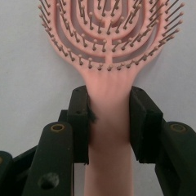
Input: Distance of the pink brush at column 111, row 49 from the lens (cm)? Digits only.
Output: 9.4
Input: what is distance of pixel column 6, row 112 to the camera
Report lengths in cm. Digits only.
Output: 11.2
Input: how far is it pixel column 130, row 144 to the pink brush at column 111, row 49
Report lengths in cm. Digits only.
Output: 5.2
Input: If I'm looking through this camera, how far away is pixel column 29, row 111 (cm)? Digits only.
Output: 11.2
